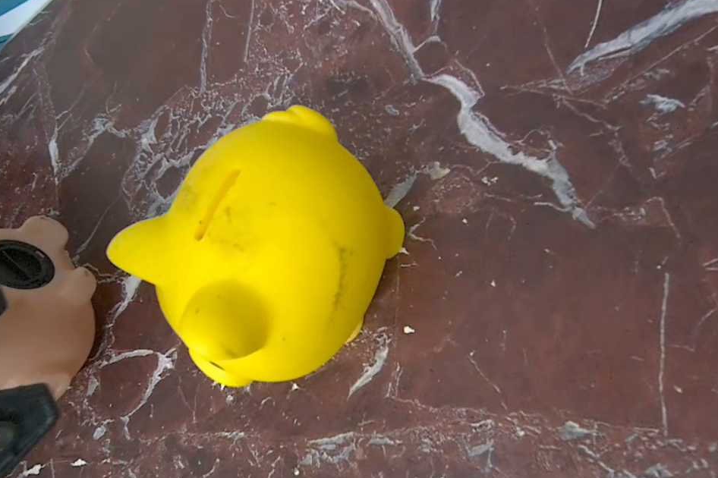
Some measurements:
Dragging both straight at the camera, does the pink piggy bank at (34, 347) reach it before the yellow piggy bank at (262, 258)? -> no
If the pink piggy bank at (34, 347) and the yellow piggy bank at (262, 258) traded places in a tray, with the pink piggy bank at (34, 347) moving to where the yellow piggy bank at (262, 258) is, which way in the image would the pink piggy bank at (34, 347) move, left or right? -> right
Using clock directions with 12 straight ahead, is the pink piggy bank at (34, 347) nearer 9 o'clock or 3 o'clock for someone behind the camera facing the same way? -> 9 o'clock
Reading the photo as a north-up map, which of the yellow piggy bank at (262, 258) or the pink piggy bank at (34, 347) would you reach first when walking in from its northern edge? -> the yellow piggy bank
